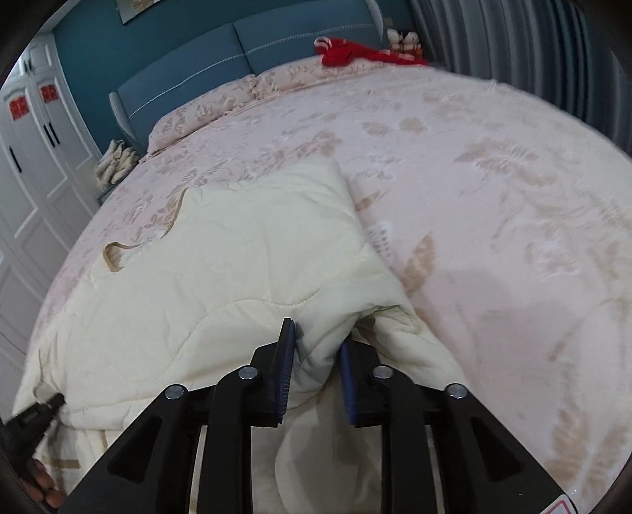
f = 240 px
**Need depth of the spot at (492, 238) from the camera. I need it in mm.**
Roughly 156 millimeters.

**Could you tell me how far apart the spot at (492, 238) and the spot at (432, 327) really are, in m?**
Roughly 0.095 meters in a straight line.

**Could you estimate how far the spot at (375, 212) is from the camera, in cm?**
Maybe 21.0 centimeters.

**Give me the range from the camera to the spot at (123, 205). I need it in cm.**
55.9 centimeters.

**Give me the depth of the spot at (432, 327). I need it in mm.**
Roughly 130 millimeters from the viewpoint.

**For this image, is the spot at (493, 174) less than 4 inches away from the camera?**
no

